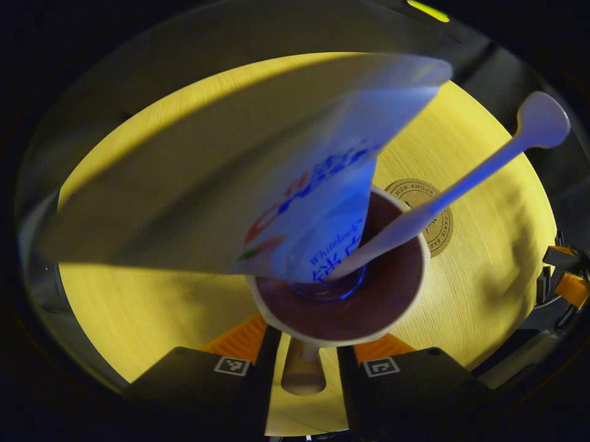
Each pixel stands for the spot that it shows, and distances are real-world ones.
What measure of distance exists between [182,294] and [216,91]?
0.34m

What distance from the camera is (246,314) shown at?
16.4 centimetres

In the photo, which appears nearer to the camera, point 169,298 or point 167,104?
point 169,298

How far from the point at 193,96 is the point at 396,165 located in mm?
341

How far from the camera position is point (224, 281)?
17.2 centimetres

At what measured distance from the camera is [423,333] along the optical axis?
0.480 ft

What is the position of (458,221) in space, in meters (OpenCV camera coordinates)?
(0.192, 0.000, 0.173)

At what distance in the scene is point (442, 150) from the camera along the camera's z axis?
0.20 m

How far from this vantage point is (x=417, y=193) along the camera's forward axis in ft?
0.60

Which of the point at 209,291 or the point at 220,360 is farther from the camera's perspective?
the point at 209,291

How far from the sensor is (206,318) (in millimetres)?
163

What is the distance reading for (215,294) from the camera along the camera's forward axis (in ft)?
0.56

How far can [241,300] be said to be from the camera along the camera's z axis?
0.17 meters

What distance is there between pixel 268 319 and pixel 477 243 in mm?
255

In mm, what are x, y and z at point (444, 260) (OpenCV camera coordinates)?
(162, 48, 165)

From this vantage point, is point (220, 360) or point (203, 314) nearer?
point (220, 360)

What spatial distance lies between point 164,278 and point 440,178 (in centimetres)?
34.7

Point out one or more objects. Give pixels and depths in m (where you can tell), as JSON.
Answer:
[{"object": "toothpaste", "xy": [322, 202]}, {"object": "cup", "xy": [340, 276]}, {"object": "round coaster", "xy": [442, 223], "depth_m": 0.175}, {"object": "yellow table", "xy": [161, 307], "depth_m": 0.165}, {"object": "toothbrush", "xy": [469, 175]}]
